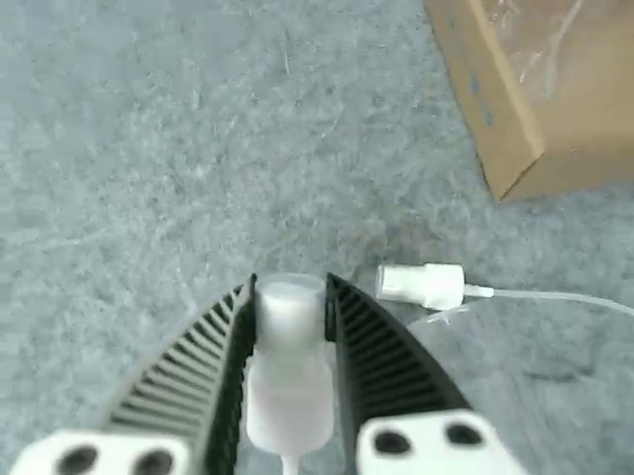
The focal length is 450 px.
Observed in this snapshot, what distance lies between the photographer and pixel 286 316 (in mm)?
126

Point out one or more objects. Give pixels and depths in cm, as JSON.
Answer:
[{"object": "box", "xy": [495, 110], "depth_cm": 24.8}]

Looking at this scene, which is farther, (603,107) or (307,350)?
(603,107)

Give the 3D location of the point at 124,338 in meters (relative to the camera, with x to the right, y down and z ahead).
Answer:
(-0.095, 0.049, 0.223)

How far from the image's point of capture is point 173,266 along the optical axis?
23.7cm

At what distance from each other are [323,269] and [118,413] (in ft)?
0.515

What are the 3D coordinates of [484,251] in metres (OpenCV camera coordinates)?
(0.097, 0.007, 0.255)

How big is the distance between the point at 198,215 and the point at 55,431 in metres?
0.125

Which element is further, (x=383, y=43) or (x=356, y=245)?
(x=383, y=43)

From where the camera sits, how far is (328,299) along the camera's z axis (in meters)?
0.131

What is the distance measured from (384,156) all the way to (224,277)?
124mm

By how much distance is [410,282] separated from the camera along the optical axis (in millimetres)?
225

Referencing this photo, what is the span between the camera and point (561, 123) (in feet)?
1.009

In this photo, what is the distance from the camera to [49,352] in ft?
0.727

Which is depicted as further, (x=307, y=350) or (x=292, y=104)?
(x=292, y=104)

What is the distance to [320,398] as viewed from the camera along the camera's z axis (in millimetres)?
135

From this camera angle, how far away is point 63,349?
0.728 feet

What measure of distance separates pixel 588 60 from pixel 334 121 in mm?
201
